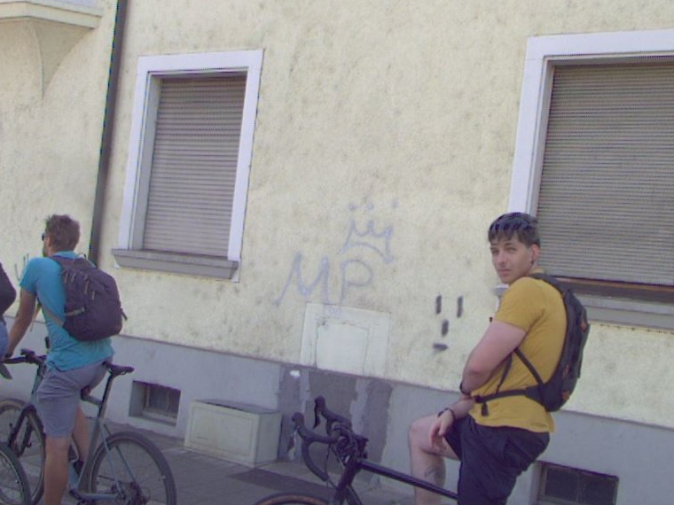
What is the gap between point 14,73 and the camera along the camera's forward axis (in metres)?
9.72

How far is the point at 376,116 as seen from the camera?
758 cm

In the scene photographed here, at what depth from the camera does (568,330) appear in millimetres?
3547

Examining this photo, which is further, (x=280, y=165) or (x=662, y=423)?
(x=280, y=165)

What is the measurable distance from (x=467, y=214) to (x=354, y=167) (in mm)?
1126

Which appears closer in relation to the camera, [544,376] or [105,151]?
[544,376]

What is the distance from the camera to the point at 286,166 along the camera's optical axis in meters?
7.97

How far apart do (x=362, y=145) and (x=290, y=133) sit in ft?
2.46

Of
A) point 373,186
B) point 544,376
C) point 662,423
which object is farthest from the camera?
point 373,186

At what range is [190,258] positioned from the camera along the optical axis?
27.8 feet

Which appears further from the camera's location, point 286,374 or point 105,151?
point 105,151

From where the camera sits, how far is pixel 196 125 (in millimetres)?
8740

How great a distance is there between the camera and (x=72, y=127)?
30.6ft

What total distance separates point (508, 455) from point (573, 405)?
1.20 feet

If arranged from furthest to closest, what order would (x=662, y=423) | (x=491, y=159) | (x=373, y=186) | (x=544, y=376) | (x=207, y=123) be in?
(x=207, y=123) > (x=373, y=186) > (x=491, y=159) > (x=662, y=423) > (x=544, y=376)

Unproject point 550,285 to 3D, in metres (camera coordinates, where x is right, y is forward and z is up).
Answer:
(0.85, 3.56, -0.13)

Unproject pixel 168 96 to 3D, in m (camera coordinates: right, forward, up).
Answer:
(-1.72, 8.92, 1.53)

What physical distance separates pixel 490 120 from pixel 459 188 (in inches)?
22.2

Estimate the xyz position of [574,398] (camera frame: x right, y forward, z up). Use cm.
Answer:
(95, 354, -56)

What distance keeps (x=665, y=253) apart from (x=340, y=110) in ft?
9.61

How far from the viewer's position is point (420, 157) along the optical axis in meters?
7.35

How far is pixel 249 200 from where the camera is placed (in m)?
8.12

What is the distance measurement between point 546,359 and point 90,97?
22.8 ft
